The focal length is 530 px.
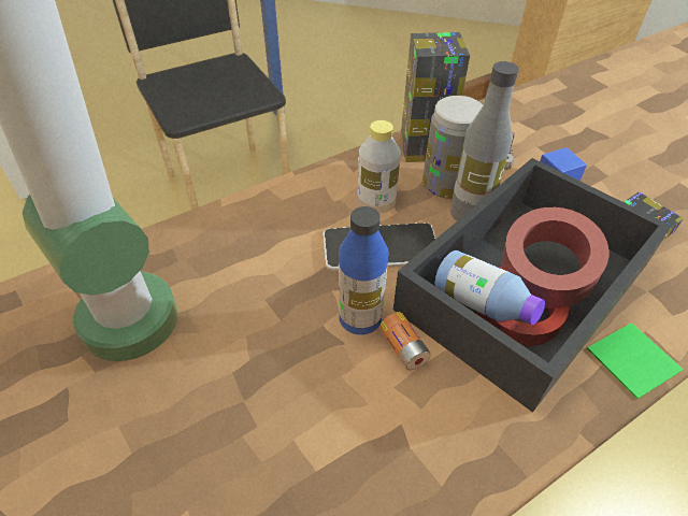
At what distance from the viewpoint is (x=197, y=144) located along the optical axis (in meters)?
2.45

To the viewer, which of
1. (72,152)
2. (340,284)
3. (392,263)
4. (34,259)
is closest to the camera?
(72,152)

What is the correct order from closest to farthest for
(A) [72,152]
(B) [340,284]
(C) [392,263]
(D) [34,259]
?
(A) [72,152], (B) [340,284], (C) [392,263], (D) [34,259]

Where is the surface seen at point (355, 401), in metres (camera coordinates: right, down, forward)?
(0.012, 0.159, 0.586)

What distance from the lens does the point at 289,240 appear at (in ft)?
2.47

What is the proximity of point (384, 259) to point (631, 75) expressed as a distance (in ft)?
2.70

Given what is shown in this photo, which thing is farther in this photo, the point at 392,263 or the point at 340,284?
the point at 392,263

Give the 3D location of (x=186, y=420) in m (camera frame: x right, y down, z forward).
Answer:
(-0.169, 0.175, 0.569)

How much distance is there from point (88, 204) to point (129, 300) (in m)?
0.14

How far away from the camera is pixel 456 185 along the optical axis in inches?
29.57

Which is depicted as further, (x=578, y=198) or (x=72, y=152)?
(x=578, y=198)

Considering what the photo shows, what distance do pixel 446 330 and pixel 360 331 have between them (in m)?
0.10

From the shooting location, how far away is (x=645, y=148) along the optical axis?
902 millimetres

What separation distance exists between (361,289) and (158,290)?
0.25 metres

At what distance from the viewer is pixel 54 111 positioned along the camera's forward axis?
0.42 metres

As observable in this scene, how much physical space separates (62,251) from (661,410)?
169.0 cm

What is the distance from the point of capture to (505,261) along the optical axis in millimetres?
648

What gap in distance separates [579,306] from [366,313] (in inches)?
11.03

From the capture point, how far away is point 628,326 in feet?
2.14

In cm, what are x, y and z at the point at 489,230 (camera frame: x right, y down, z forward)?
(20.8, -3.9, 75.5)

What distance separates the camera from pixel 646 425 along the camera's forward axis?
1.55 metres

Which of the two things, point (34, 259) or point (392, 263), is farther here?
point (34, 259)

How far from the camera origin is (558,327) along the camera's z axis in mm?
621
